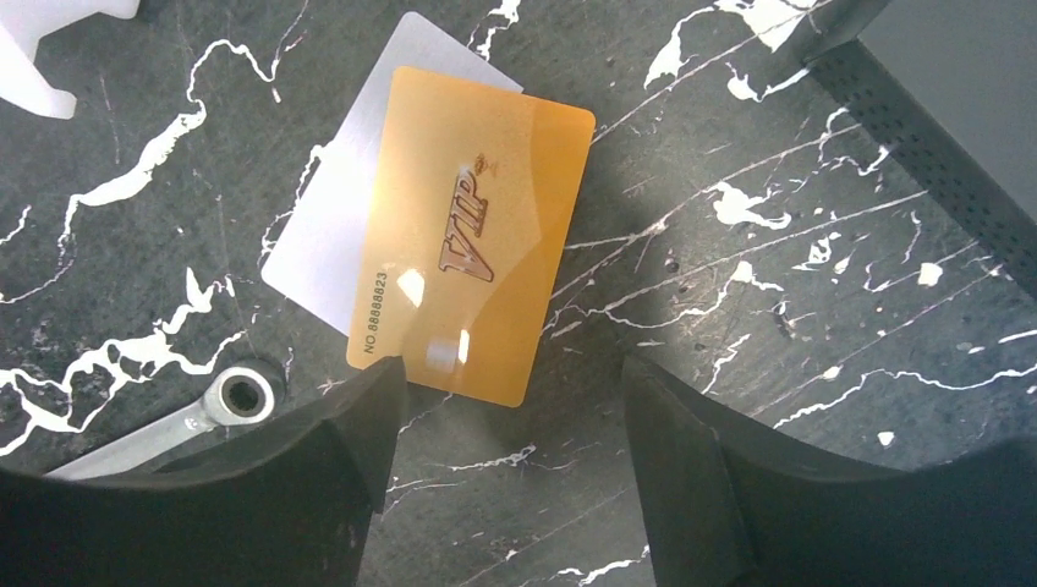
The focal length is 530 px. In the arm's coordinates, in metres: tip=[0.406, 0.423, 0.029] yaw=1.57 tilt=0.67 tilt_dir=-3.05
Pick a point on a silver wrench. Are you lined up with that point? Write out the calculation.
Silver wrench: at (239, 398)
Going straight down, the gripper lands at: (513, 361)
Gap right in the image: about -0.085 m
Gap up in the image: about -0.014 m
Image right, in the arm's axes = (cos(yaw), sin(yaw)) = (cos(1.57), sin(1.57)) = (0.001, 1.000)
Image up, in the arm's axes = (-sin(yaw), cos(yaw)) = (-1.000, 0.001)
Move = gap right * image right + gap up * image up = -0.085 * (0.001, 1.000) + (-0.014) * (-1.000, 0.001) = (0.014, -0.085) m
New position = tip + move = (0.406, 0.423) + (0.014, -0.085) = (0.420, 0.338) m
Distance to move = sqrt(0.014^2 + (-0.085)^2) = 0.086 m
Lined up (within 0.02 m)? 0.086 >= 0.02, so no
